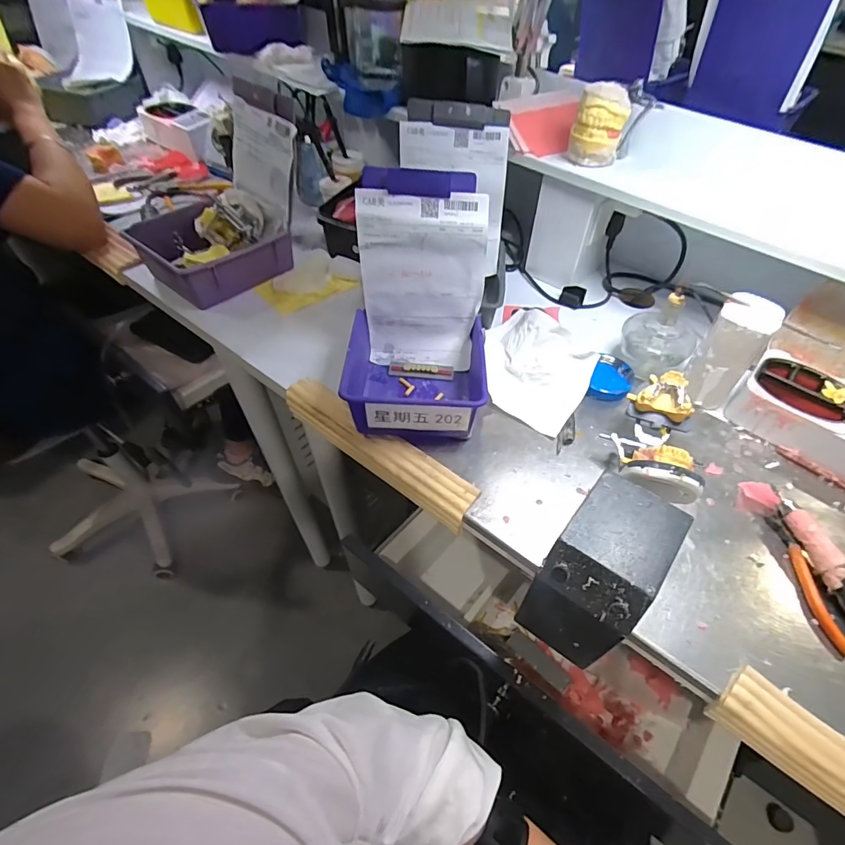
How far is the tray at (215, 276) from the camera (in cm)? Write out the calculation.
Edges: (152, 275), (284, 227)
True size ≈ 20.7 cm
Size in pixels = √((284 - 152)² + (275 - 227)²) = 140 px
Focal length ≈ 440 px
Distance = focal length · true size / size in pixels = 440 · 20.7 / 140 = 65.1 cm
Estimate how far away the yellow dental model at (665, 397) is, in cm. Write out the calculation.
Edges: (627, 397), (691, 397)
True size ≈ 7.2 cm
Size in pixels = 691 - 627 = 64 px
Distance = focal length · true size / size in pixels = 440 · 7.2 / 64 = 49.5 cm
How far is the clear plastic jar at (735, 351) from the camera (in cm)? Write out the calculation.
Edges: (763, 297), (694, 405)
True size ≈ 15.3 cm
Size in pixels = √((763 - 694)² + (405 - 297)²) = 128 px
Distance = focal length · true size / size in pixels = 440 · 15.3 / 128 = 52.6 cm
